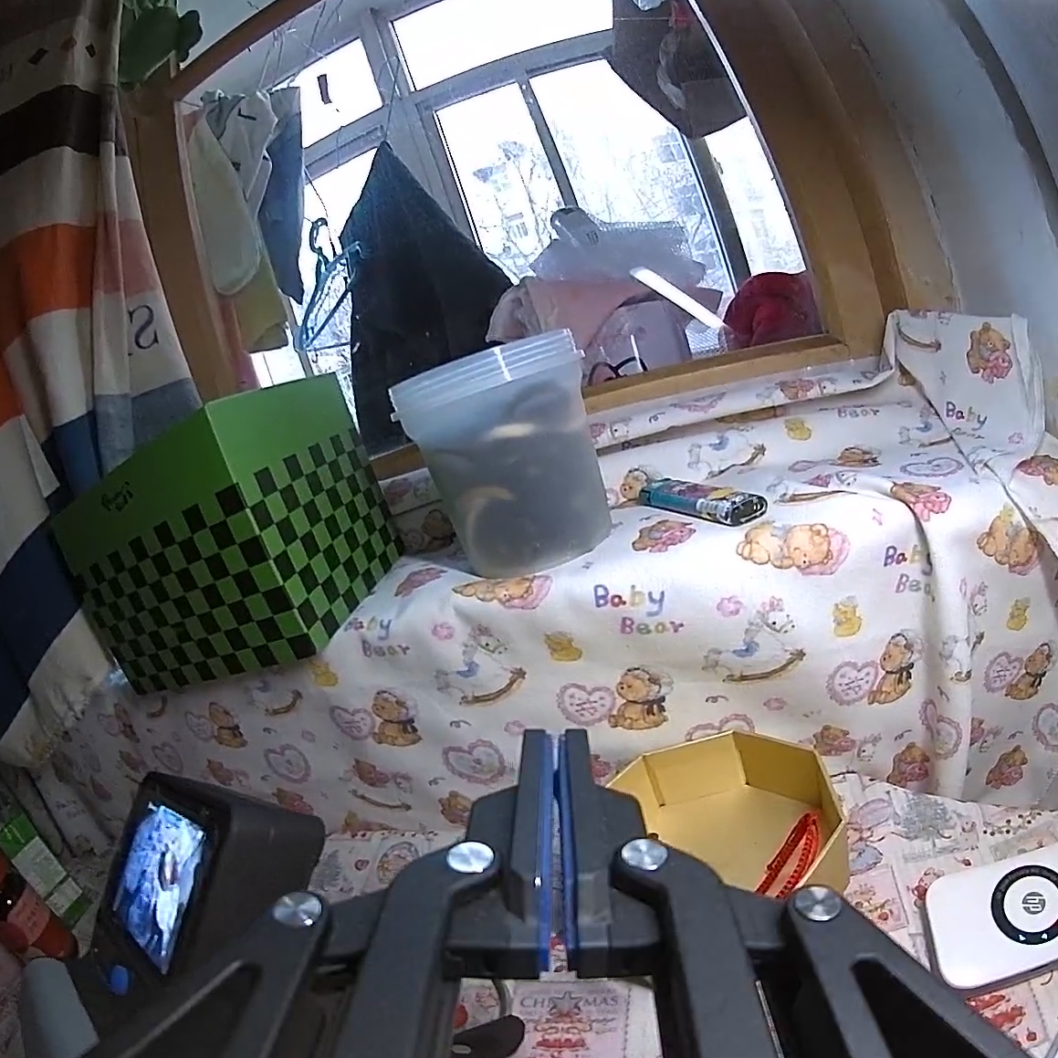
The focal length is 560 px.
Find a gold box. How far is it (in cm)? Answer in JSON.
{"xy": [726, 798], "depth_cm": 27.4}
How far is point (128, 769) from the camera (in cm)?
37.4
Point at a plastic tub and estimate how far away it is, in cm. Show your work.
Position in the image: (497, 423)
Endpoints: (478, 354), (549, 567)
Size in pixels = √((549 − 478)² + (567 − 354)²) = 225 px
True size ≈ 10.3 cm
Distance = focal length × true size ÷ size in pixels = 560 × 10.3 ÷ 225 = 25.6 cm
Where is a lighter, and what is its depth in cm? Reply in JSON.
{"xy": [726, 506], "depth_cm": 23.8}
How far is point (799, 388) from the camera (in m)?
0.296
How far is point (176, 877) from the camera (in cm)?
10.4
